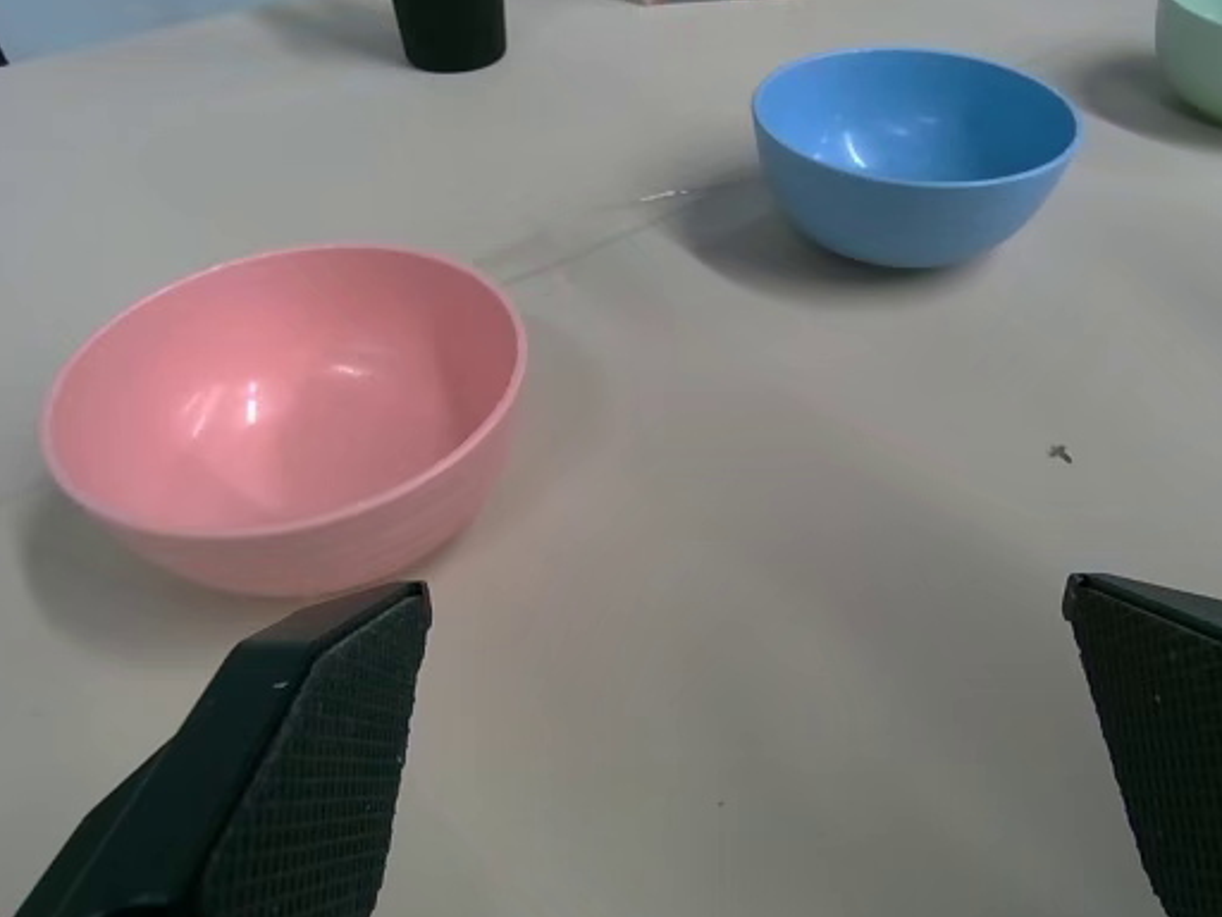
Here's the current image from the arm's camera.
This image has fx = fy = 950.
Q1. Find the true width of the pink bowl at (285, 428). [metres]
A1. Roughly 0.122 metres.

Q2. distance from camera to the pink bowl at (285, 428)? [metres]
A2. Roughly 0.316 metres.

